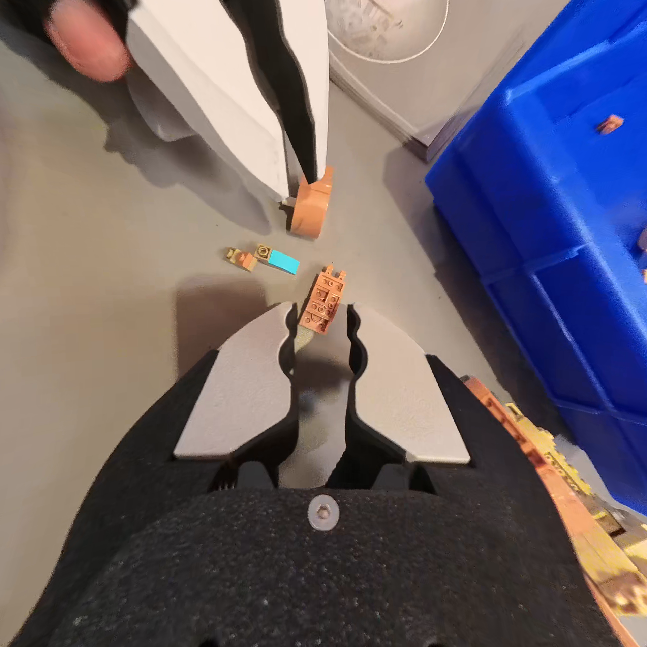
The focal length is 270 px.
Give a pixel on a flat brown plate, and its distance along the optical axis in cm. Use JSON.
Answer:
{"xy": [324, 304], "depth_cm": 14.8}

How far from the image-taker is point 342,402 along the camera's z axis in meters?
0.157

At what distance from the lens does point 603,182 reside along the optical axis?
6.29 inches

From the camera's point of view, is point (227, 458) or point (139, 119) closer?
point (227, 458)

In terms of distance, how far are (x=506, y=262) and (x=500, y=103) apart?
0.063m

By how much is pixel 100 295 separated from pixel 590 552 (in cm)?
25.3

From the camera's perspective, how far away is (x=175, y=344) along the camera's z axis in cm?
14.6

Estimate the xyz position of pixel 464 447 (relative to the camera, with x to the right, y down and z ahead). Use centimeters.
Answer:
(3.4, 3.0, 6.6)

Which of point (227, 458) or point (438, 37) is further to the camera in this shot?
point (438, 37)

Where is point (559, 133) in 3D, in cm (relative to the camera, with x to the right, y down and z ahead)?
(13.7, -11.0, 15.8)

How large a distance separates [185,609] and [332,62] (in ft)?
0.782

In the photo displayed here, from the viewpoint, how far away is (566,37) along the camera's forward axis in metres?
0.083

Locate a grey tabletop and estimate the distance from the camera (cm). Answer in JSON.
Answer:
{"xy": [87, 280], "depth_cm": 14.2}

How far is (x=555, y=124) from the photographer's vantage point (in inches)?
6.20

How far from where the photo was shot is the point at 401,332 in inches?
4.19

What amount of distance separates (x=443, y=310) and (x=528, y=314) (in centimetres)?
4.6

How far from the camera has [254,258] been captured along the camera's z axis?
0.149m

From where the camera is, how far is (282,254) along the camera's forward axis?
0.497ft

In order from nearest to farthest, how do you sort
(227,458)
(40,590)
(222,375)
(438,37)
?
(227,458) < (222,375) < (40,590) < (438,37)
